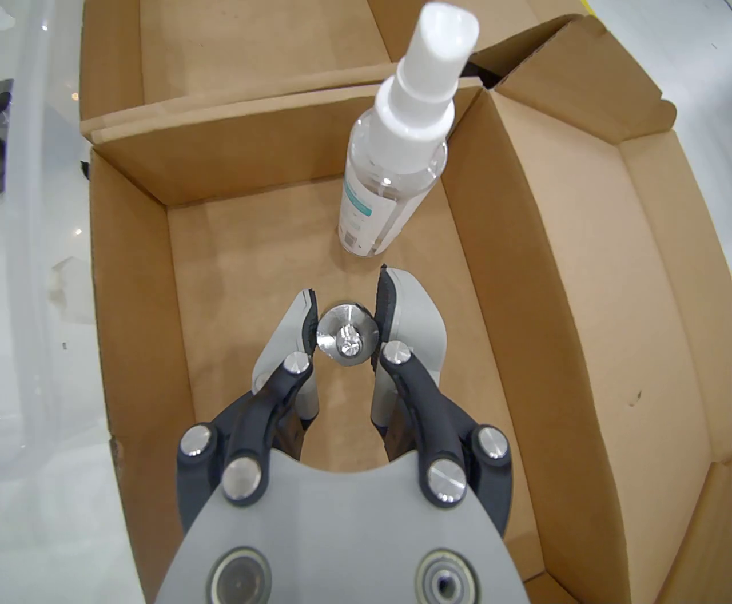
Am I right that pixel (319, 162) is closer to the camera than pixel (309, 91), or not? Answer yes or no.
no
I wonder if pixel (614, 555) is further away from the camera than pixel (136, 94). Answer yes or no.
no
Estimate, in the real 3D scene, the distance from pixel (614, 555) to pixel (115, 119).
35 centimeters
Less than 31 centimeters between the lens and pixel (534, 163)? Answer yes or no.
yes
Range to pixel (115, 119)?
13 centimeters
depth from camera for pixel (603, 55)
15 centimeters
